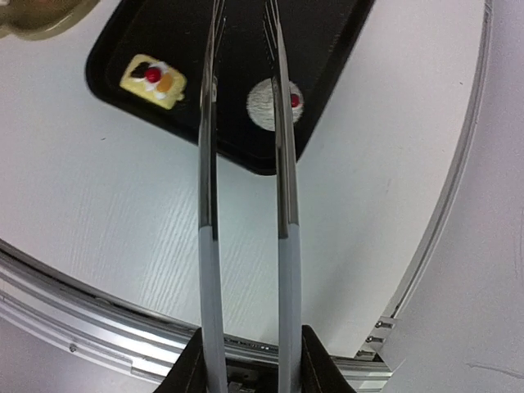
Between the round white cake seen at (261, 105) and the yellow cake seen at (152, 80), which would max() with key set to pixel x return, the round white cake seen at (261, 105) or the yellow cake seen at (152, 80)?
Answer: The round white cake.
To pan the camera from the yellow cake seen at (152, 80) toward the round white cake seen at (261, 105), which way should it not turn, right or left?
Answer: Left.
